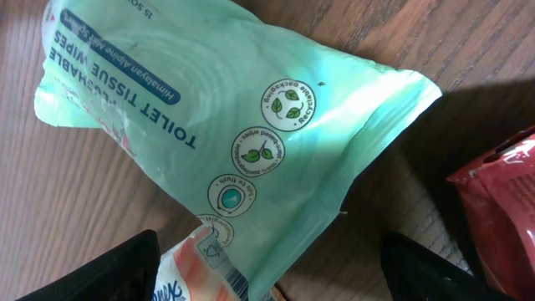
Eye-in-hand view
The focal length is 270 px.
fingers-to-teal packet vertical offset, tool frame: up by 0.05 meters
